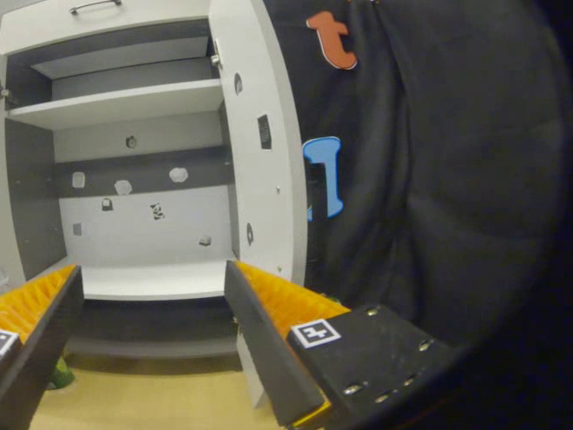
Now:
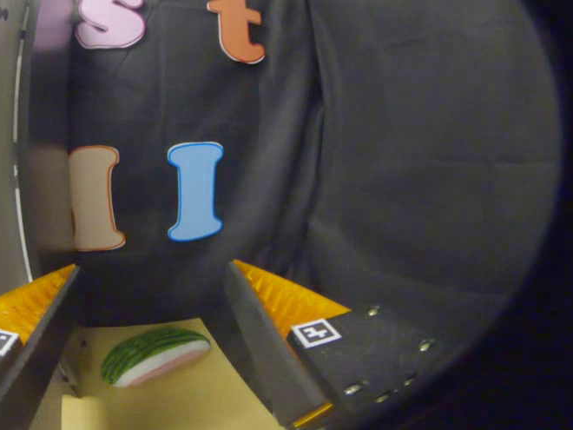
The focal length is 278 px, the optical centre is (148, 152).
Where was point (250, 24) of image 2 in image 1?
[341, 35]
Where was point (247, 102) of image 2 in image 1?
[351, 102]
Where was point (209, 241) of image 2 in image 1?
[335, 220]
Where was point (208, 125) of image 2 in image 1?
[327, 123]
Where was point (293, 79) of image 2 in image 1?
[380, 78]
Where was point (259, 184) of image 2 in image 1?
[368, 168]
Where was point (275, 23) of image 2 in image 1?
[358, 31]
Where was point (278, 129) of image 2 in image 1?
[376, 121]
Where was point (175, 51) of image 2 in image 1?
[294, 65]
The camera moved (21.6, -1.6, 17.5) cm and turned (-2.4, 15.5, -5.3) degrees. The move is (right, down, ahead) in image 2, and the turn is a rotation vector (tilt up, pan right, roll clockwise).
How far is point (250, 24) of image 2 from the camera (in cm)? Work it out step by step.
In image 1: (341, 35)
Lens distortion: too large to triangulate
Estimated depth ≈ 77.5 cm
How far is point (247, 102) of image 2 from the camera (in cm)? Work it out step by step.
In image 1: (351, 102)
Lens distortion: too large to triangulate
Estimated depth ≈ 77.4 cm
